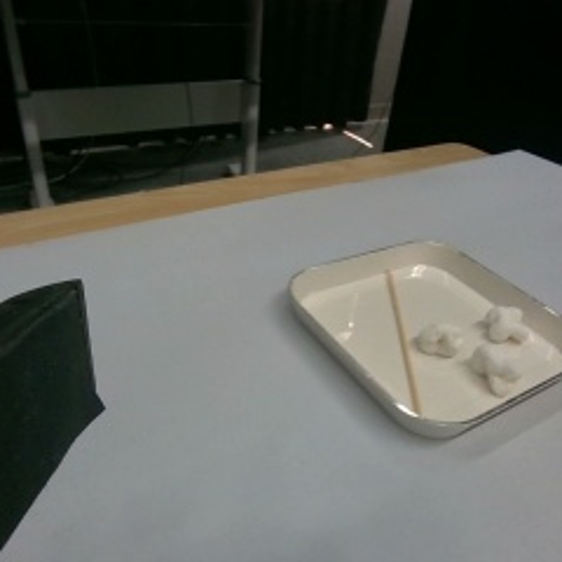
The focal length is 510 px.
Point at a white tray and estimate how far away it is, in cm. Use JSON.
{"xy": [448, 289], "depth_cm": 37.2}
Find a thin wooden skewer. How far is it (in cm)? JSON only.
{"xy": [389, 282], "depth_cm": 36.9}
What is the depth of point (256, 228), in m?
0.427
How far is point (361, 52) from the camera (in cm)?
257.4
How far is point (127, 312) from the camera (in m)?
0.318
